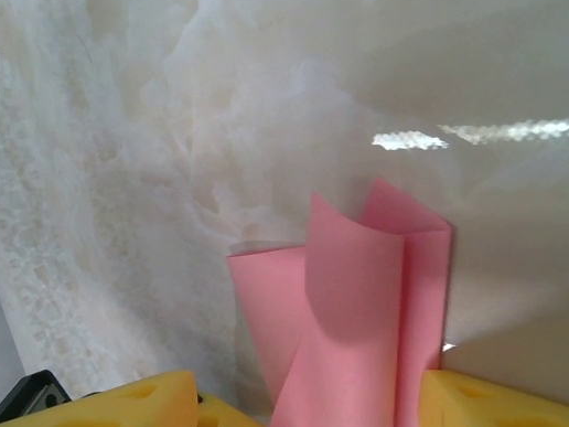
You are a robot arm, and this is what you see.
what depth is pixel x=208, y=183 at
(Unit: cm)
13.4
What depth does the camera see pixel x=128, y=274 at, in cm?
20.4
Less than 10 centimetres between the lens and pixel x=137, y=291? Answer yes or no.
no
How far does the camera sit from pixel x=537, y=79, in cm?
6.3
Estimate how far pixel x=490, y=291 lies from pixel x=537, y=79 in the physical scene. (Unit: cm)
3.7
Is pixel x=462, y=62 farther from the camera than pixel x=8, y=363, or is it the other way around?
pixel x=8, y=363
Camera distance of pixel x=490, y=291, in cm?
7.6
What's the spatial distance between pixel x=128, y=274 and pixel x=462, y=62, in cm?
17.7
